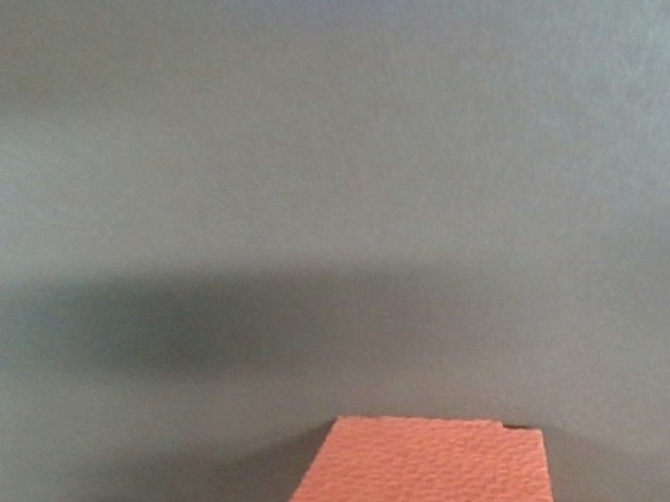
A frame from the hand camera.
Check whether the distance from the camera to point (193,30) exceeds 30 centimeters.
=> No.
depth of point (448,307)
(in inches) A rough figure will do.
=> 7 inches.
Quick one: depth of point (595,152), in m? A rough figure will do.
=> 0.17 meters.
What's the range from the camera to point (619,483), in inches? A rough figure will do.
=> 7 inches.
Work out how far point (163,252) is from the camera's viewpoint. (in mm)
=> 205 millimeters.
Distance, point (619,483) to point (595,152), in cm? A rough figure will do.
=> 9 centimeters.
